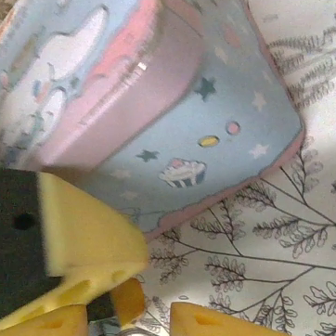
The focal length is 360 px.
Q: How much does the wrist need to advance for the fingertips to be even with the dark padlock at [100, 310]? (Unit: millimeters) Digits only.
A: 9
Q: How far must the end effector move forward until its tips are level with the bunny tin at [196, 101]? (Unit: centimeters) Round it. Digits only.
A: 3
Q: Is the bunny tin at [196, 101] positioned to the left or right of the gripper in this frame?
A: right
